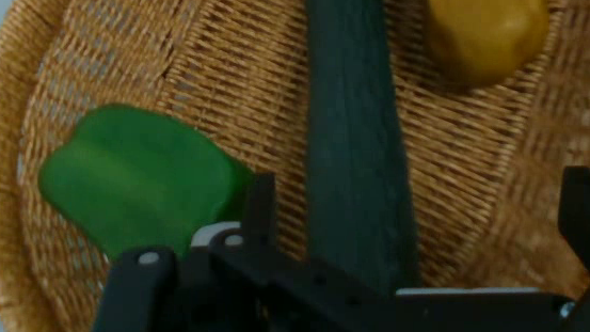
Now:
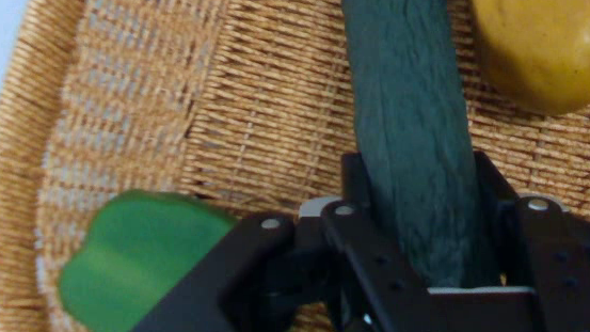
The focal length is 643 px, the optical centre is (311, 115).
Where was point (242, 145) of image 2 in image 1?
[213, 89]
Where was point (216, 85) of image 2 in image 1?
[197, 36]
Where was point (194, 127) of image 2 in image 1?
[172, 68]
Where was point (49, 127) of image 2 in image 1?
[48, 42]
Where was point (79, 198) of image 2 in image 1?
[61, 111]
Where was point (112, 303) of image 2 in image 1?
[90, 189]
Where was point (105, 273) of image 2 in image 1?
[87, 164]
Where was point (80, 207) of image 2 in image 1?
[61, 119]
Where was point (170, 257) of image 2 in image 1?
[147, 156]
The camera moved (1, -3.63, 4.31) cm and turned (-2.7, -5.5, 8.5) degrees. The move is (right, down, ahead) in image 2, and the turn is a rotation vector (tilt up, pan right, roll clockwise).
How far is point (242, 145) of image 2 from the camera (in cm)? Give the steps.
In image 1: (213, 89)
Lens distortion: small
With the camera's turn undone = (213, 89) rotated by (2.7, 5.5, -8.5) degrees = (270, 69)
Shift in y = 69 - 145 = -76 px
Pixels from centre = 69 - 115 = -46 px
Depth = (focal length · move down - pixels from centre · move ahead) / shift = (643 · (-3.63) - (-46) · 4.31) / (-76) = (-2334.09 - (-198.26)) / (-76) = -2135.83 / (-76) = 28.1 cm
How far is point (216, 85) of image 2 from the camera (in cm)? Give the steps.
In image 1: (197, 36)
Lens distortion: small
With the camera's turn undone = (197, 36) rotated by (2.7, 5.5, -8.5) degrees = (247, 19)
Shift in y = 19 - 85 = -66 px
Pixels from centre = 19 - 115 = -96 px
Depth = (focal length · move down - pixels from centre · move ahead) / shift = (643 · (-3.63) - (-96) · 4.31) / (-66) = (-2334.09 - (-413.76)) / (-66) = -1920.33 / (-66) = 29.1 cm
